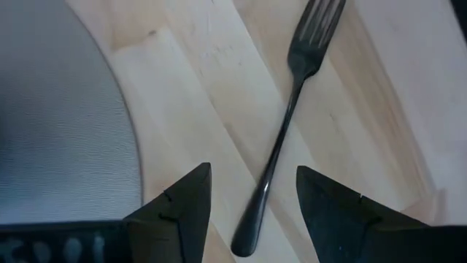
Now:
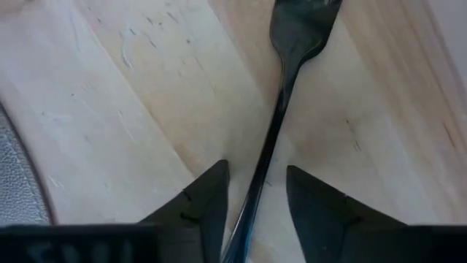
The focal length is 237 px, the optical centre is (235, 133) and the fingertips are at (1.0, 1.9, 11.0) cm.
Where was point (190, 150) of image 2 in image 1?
[234, 127]
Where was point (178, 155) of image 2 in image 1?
[226, 130]
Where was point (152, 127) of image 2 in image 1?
[212, 112]
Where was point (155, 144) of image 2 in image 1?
[213, 122]
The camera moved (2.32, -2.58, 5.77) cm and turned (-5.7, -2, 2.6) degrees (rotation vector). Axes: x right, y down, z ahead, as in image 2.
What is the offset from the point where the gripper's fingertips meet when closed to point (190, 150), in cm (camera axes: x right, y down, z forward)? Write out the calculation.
Match in image 1: (234, 127)
Lens distortion: small
Corrected for the turn = (234, 127) rotated by (5.7, 2, -2.6) degrees = (241, 103)
Parallax in x = 241 - 190 = 51 px
Pixels from centre = 241 - 235 = 6 px
Depth = (focal length * move right - pixels from centre * move ahead) / parallax = (237 * 2.32 - 6 * 5.77) / 51 = (549.84 - 34.62) / 51 = 515.22 / 51 = 10.1 cm
Right of the camera = (x - centre x) * depth / focal length = (190 - 235) * 10.1 / 237 = -1.9 cm
Down from the camera = (y - centre y) * depth / focal length = (150 - 133) * 10.1 / 237 = 0.7 cm
Offset = (right, down, depth) - fingertips = (-1.9, 0.7, 10.1) - (1.0, 1.9, 11.0) = (-2.9, -1.2, -0.9) cm
Would closing now pinch that exact spot? maybe
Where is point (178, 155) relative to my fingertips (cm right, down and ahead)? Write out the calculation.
Match in image 1: (226, 130)
Lens distortion: small
Corrected for the turn = (226, 130) rotated by (5.7, 2, -2.6) degrees = (234, 107)
Parallax in x = 234 - 178 = 56 px
Pixels from centre = 234 - 235 = -1 px
Depth = (focal length * move right - pixels from centre * move ahead) / parallax = (237 * 2.32 - (-1) * 5.77) / 56 = (549.84 - (-5.77)) / 56 = 555.61 / 56 = 9.9 cm
Right of the camera = (x - centre x) * depth / focal length = (178 - 235) * 9.9 / 237 = -2.4 cm
Down from the camera = (y - centre y) * depth / focal length = (155 - 133) * 9.9 / 237 = 0.9 cm
Offset = (right, down, depth) - fingertips = (-2.4, 0.9, 9.9) - (1.0, 1.9, 11.0) = (-3.4, -1.0, -1.1) cm
Would closing now pinch that exact spot? maybe
